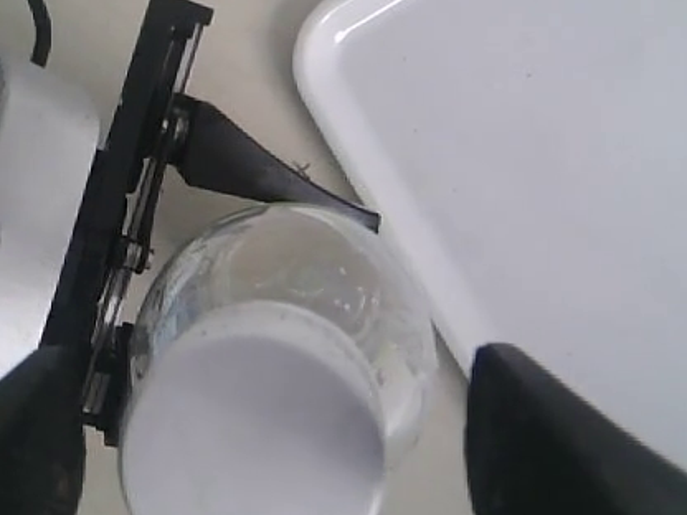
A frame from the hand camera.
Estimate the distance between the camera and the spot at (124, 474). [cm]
12
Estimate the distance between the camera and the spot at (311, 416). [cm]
11
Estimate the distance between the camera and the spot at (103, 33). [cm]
33
